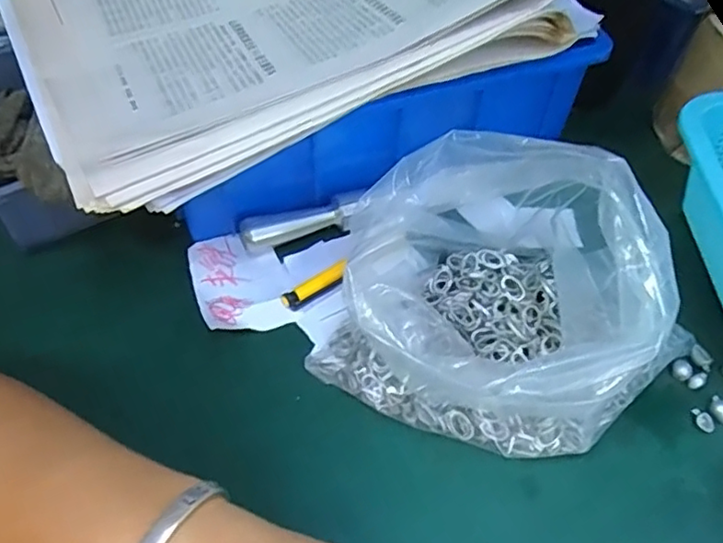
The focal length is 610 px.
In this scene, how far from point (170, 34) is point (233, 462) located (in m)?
0.24

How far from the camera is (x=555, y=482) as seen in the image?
292 millimetres

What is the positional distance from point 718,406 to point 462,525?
14.7 cm

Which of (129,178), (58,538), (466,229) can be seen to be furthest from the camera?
(466,229)

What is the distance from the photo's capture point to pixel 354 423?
1.018ft

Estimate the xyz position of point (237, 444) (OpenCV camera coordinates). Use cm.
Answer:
(-6.1, 8.6, 30.5)

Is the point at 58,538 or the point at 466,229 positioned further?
the point at 466,229

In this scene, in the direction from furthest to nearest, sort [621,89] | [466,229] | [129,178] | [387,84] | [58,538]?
[621,89] → [466,229] → [387,84] → [129,178] → [58,538]

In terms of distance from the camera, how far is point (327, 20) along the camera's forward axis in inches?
13.63

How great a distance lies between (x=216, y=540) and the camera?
20.0 cm

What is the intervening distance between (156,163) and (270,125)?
0.06 meters

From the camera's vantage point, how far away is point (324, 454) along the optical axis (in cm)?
30.3

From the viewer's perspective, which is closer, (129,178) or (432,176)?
(129,178)

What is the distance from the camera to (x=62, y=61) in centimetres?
33.8

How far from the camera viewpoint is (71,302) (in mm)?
352

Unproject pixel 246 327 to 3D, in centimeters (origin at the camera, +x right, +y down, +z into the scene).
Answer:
(-6.4, 3.1, 34.0)

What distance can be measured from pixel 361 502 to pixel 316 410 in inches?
2.00

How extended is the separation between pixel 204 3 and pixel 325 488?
0.925ft

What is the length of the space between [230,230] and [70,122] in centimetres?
10.7

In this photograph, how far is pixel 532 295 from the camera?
1.088ft

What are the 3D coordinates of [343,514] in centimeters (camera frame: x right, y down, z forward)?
(-0.8, 11.3, 28.7)

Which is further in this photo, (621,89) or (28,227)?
(621,89)

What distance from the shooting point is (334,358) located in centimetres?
32.0
